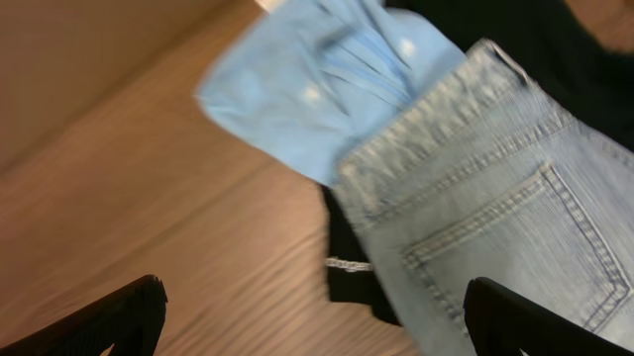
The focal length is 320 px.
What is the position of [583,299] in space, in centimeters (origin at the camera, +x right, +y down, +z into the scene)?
(19.9, 9.1, 23.5)

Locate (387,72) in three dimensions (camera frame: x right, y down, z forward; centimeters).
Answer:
(6.5, -9.2, 28.3)

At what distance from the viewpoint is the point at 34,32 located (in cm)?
25.8

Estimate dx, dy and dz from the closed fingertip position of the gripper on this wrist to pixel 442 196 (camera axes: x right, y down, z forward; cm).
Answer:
(10.2, -1.9, 16.0)

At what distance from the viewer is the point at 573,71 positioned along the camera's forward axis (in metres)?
0.275

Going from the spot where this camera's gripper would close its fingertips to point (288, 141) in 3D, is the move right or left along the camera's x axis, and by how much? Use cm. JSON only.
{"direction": "left", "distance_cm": 2.3}

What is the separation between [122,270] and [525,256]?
0.366 meters

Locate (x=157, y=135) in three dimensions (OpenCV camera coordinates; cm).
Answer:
(-16.5, -4.3, 33.7)

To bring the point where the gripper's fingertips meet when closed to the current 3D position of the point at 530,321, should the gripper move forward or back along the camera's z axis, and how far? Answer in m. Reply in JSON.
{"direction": "back", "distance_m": 0.027}

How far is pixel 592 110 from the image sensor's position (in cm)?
26.9

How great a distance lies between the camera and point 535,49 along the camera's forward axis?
0.916 feet

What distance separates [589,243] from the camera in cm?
23.3

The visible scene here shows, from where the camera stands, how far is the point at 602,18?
30.2 cm

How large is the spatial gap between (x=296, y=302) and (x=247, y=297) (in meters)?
0.048

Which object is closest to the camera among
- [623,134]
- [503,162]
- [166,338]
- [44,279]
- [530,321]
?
[530,321]

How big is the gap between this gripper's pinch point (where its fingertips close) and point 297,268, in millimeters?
215

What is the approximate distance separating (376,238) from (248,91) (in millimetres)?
189

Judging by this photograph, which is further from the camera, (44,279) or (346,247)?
(44,279)

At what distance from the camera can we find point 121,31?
302mm

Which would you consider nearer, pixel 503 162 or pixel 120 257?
pixel 503 162

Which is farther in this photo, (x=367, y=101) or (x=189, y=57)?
(x=189, y=57)

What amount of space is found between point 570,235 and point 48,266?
48.1 cm

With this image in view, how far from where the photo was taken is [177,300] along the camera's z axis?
1.026 feet

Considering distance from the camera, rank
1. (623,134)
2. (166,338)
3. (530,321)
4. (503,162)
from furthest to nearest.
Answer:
(166,338) → (623,134) → (503,162) → (530,321)

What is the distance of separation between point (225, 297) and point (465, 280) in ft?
0.703

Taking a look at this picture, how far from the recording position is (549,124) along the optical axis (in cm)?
23.9

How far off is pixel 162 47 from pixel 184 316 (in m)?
0.281
